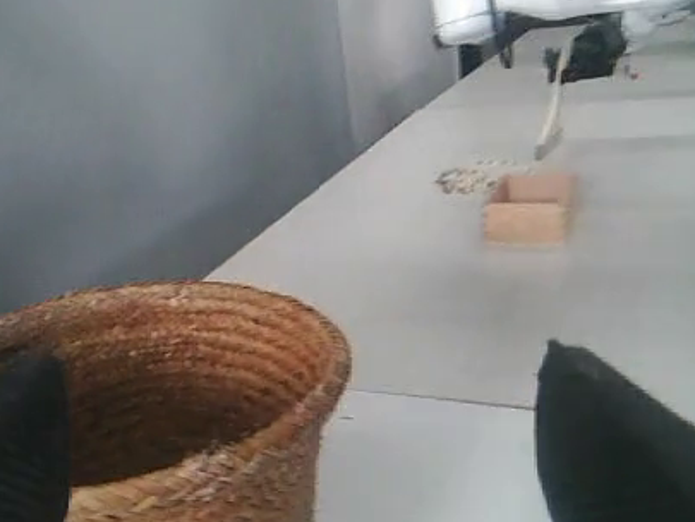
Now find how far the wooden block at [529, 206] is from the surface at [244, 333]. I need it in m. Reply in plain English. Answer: Close to 0.76 metres.
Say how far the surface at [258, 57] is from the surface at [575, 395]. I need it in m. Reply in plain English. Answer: ~1.67 metres
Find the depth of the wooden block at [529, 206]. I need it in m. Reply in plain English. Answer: Roughly 1.24 metres from the viewpoint.
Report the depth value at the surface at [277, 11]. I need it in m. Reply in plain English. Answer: It's about 1.76 metres away.
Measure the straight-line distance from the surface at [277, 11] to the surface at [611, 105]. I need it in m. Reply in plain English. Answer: Roughly 0.83 metres in a straight line.
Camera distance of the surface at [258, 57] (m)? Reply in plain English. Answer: That's 1.70 metres.
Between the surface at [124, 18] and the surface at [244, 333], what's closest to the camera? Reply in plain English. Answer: The nearer one is the surface at [244, 333].
